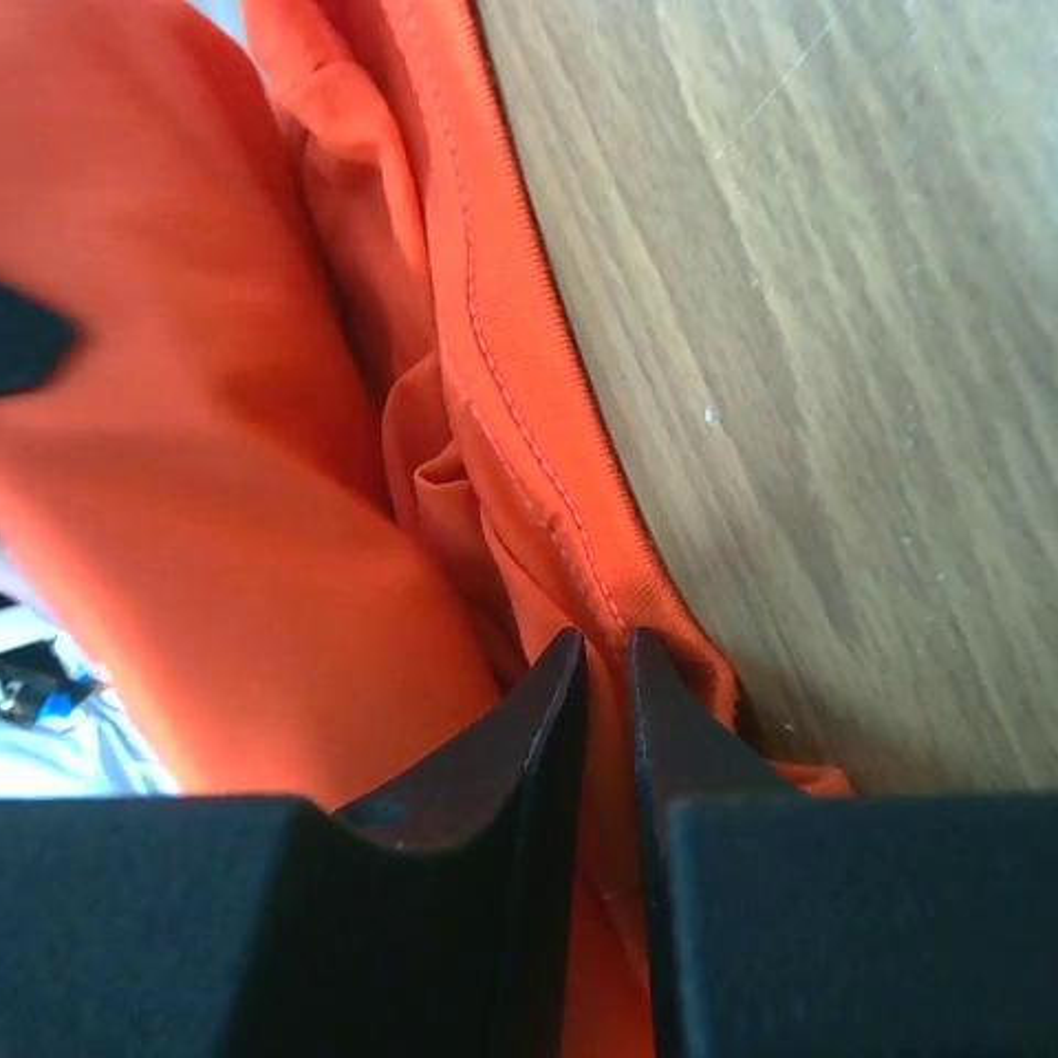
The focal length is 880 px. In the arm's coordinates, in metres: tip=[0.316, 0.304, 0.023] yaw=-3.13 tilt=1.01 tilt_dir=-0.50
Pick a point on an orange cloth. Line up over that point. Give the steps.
Orange cloth: at (305, 596)
Where the gripper would land: (608, 648)
Error right in the image: about -0.018 m
Error up in the image: about 0.016 m
Image right, in the arm's axes = (cos(yaw), sin(yaw)) = (cos(-3.13), sin(-3.13)) = (-1.000, -0.012)
Image up, in the arm's axes = (-sin(yaw), cos(yaw)) = (0.012, -1.000)
Move = error right * image right + error up * image up = -0.018 * (-1.000, -0.012) + 0.016 * (0.012, -1.000) = (0.018, -0.016) m
New position = tip + move = (0.316, 0.304) + (0.018, -0.016) = (0.334, 0.288) m
Length of the move = sqrt(0.018^2 + (-0.016)^2) = 0.024 m
Lined up before moving (within 0.02 m)? 0.024 >= 0.02, so no
